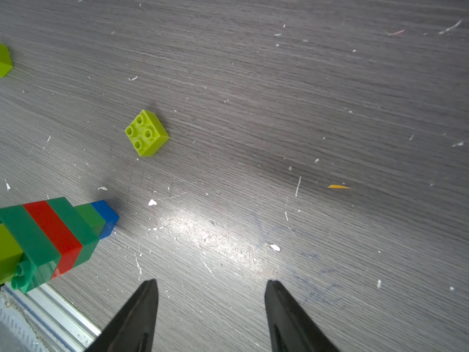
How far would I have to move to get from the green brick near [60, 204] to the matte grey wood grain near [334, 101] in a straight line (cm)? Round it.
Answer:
about 27 centimetres
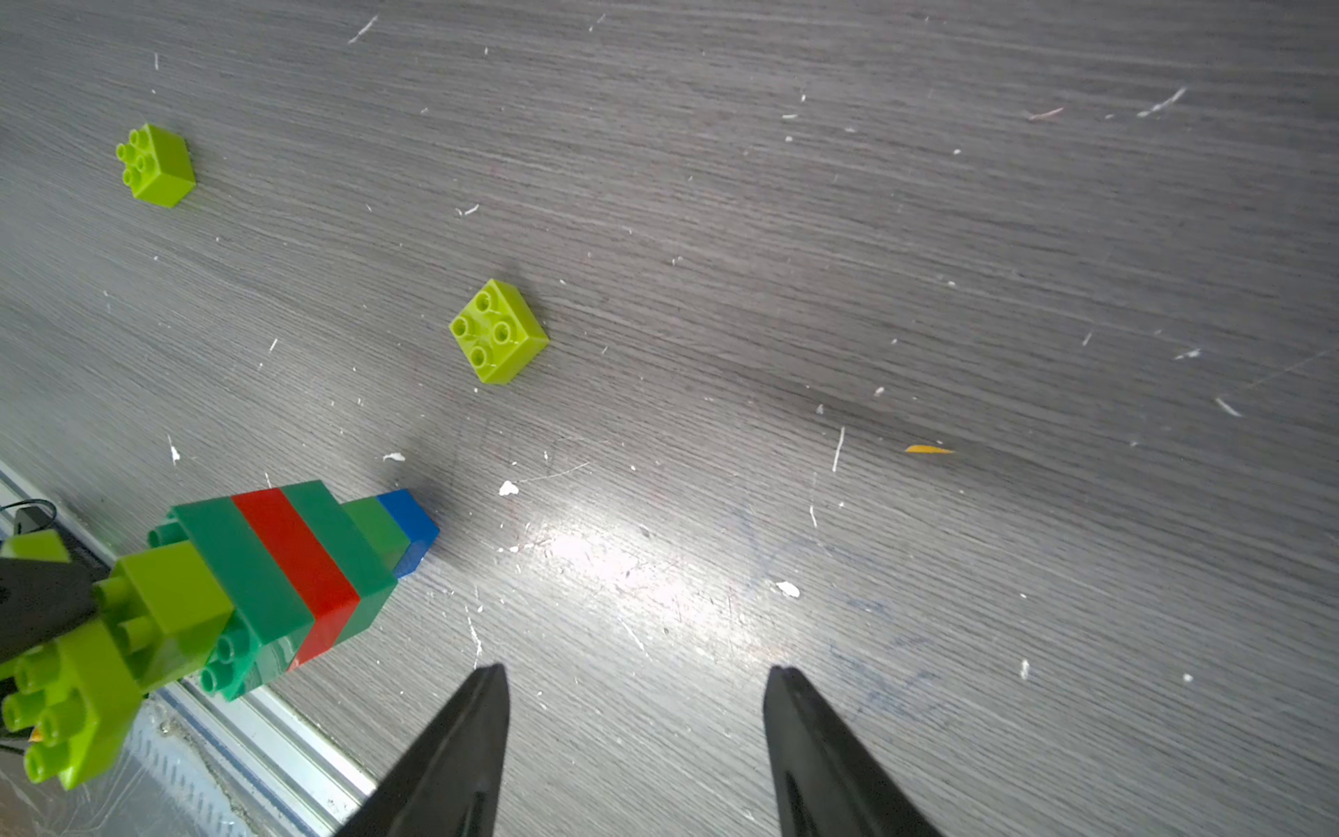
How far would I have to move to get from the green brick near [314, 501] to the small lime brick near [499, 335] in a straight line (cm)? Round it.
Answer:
about 11 centimetres
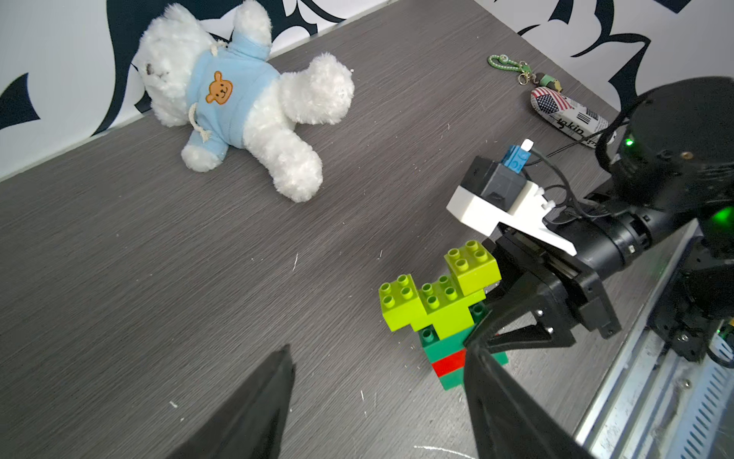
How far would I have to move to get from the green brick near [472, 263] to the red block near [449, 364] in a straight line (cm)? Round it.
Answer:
about 9 centimetres
